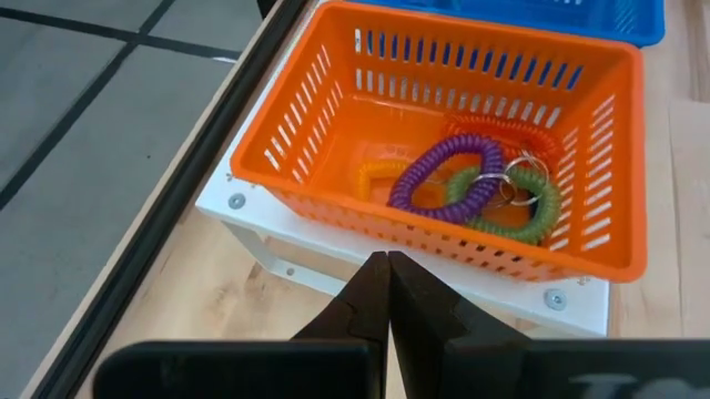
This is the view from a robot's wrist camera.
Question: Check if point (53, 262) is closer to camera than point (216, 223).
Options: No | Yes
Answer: No

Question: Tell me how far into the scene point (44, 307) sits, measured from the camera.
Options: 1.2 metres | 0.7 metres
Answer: 1.2 metres

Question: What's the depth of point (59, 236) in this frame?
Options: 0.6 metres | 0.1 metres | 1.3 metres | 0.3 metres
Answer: 1.3 metres

